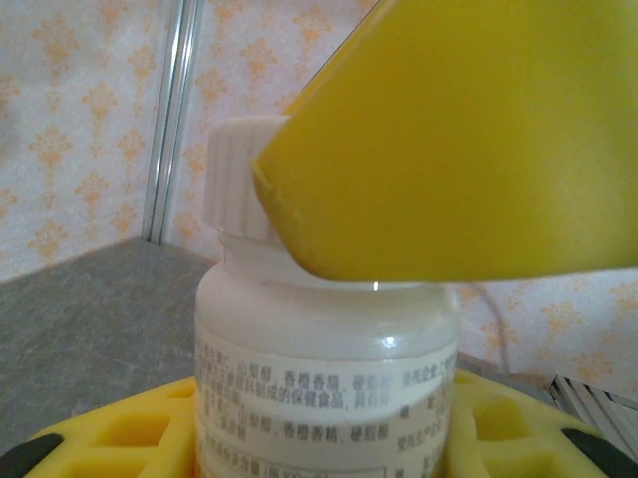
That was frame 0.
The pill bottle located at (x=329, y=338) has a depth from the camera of 2 in.
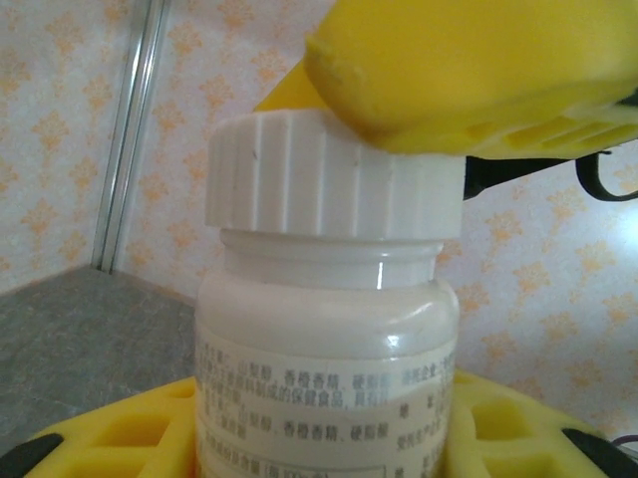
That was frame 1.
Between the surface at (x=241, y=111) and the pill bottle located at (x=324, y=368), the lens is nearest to the pill bottle located at (x=324, y=368).
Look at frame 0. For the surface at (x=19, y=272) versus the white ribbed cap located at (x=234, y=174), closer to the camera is the white ribbed cap located at (x=234, y=174).
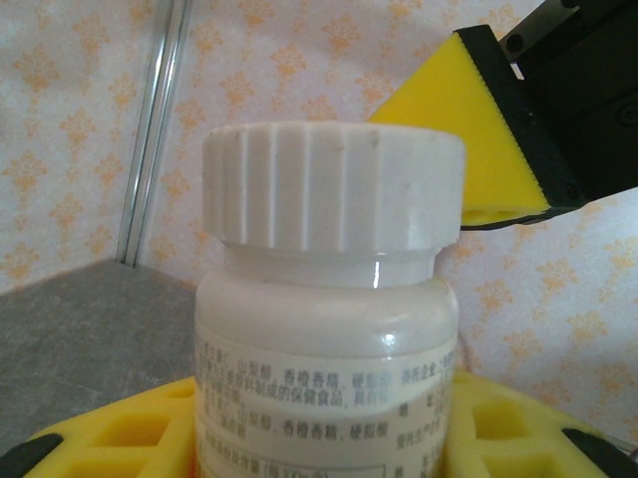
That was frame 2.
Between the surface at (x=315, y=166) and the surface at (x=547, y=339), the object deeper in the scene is the surface at (x=547, y=339).
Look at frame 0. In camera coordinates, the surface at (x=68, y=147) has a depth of 20 in.
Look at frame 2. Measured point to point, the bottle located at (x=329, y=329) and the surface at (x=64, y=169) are 24 in apart.
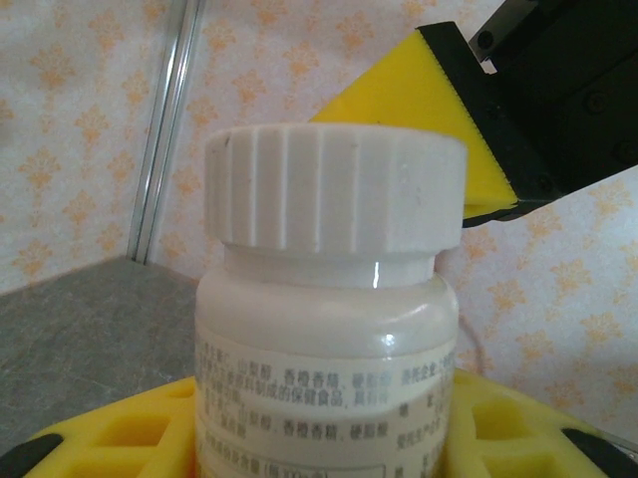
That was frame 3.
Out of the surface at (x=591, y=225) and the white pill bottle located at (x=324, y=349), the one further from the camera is the surface at (x=591, y=225).
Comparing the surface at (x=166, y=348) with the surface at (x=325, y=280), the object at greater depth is the surface at (x=166, y=348).
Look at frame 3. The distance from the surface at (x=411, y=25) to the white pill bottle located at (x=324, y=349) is 25 in.
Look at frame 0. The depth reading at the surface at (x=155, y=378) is 15 in.
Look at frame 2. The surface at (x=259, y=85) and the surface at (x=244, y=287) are 25 in apart.
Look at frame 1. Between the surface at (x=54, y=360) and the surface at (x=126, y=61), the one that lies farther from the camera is the surface at (x=126, y=61).
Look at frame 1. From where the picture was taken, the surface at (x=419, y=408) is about 2 in away.
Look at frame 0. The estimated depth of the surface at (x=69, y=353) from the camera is 15 in.
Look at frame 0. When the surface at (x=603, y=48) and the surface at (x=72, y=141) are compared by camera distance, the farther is the surface at (x=72, y=141).
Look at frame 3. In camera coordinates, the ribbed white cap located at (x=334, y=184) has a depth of 2 in.
